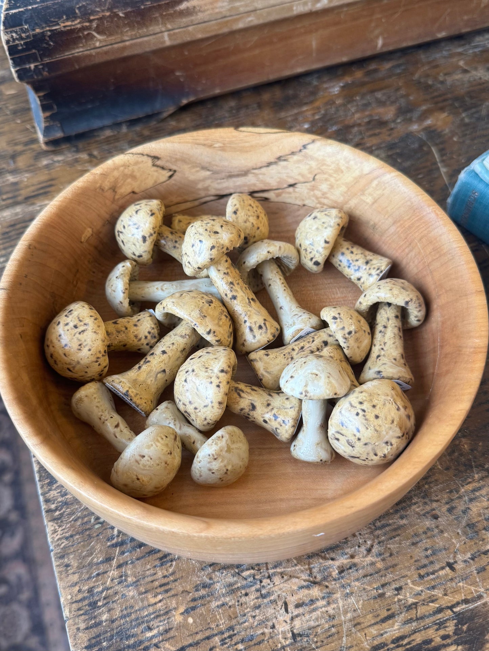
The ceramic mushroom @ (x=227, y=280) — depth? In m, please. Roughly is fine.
The ceramic mushroom @ (x=227, y=280) sits about 0.43 meters away.
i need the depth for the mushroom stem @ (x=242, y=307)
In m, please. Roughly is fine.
Roughly 0.43 meters from the viewpoint.
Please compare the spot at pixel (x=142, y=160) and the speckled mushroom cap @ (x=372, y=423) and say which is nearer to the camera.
Should be the speckled mushroom cap @ (x=372, y=423).
